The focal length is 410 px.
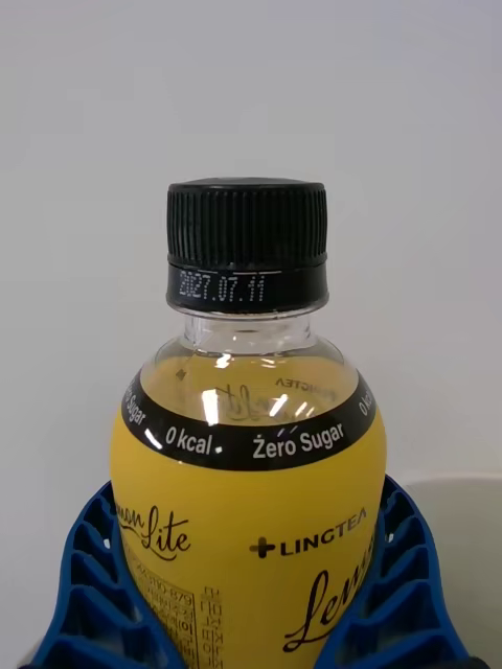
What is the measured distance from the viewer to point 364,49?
0.32 m

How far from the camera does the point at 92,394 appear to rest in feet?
1.23

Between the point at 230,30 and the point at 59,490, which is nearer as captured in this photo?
the point at 230,30

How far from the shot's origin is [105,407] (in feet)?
1.22

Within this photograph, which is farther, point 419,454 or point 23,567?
point 23,567

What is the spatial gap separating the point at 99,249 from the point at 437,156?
289 millimetres

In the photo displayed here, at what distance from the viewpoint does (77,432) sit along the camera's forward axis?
0.38m

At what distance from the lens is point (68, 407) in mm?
379

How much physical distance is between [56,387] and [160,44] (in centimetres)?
31.4

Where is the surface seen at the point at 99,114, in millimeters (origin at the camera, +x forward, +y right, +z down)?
(357, -131, -194)

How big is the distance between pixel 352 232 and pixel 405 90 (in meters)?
0.11

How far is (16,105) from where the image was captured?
0.36 metres

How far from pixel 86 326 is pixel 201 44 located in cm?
26.1

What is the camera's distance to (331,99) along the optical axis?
32.4cm

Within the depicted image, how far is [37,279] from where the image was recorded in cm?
37.6

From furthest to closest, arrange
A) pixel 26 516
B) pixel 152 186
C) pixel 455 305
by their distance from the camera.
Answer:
pixel 26 516 → pixel 152 186 → pixel 455 305

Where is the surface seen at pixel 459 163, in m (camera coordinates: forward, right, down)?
(0.307, 0.158, -0.130)

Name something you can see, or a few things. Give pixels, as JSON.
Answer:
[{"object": "yellow bottle", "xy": [249, 501]}]
